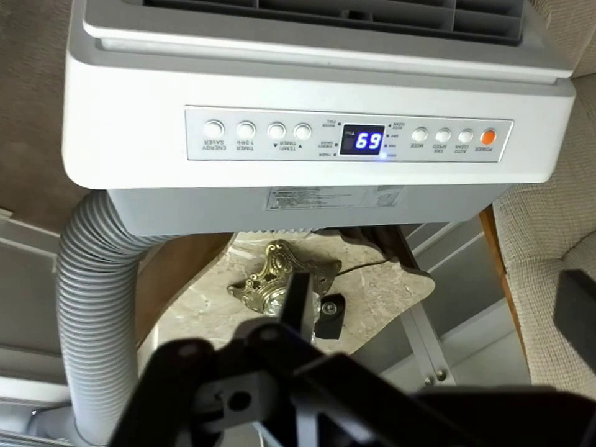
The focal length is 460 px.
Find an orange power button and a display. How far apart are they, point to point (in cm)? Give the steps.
Orange power button: pixel (487, 137), depth ≈ 45.7 cm
Display: pixel (363, 137), depth ≈ 41.6 cm
Gap in the image plane ≈ 12.6 cm
Depth gap = 45.7 − 41.6 = 4.1 cm
Total distance = √(gap in the image plane² + depth gap²) = √(12.6² + 4.1²) = 13.3 cm
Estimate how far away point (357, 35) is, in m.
0.39
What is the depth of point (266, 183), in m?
0.41
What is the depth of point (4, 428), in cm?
108.3
